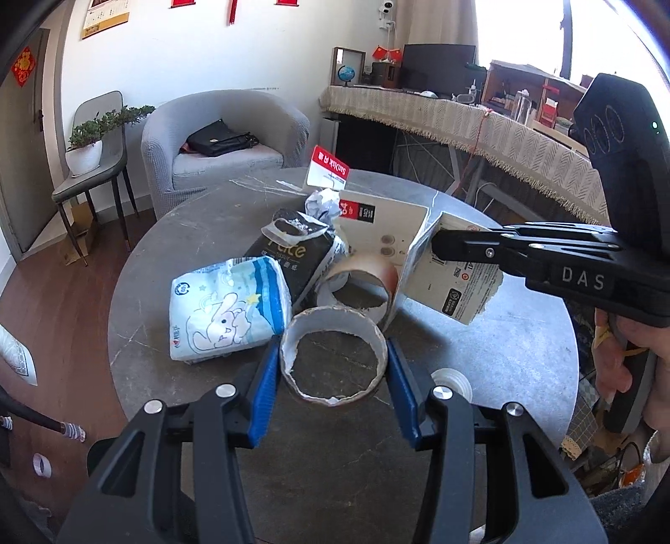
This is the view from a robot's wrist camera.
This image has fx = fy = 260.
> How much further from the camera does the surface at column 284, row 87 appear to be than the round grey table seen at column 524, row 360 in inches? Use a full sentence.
The camera's distance to the surface at column 284, row 87 is greater than its distance to the round grey table seen at column 524, row 360 by 43.7 inches.
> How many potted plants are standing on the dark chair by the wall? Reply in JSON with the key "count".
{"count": 1}
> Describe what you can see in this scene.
A round grey table with a stone-look top stands in a room with a reddish-brown wooden floor, holding soft packs, tape rolls and an open cardboard box. Behind it are a grey armchair, a dark chair with a potted plant on it, and a long desk draped with a fringed cloth. A hand on the right holds a black device marked 'DAS', and the gripper's jaws reach in from the bottom.
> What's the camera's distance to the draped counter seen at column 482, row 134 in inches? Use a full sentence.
The distance from the camera to the draped counter seen at column 482, row 134 comes out to 26.7 inches.
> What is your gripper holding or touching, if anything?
It appears to be holding a roll of tape between its blue-padded fingers.
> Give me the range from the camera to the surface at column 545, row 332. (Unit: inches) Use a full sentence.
From the viewpoint of this photo, the surface at column 545, row 332 is 7.0 inches away.
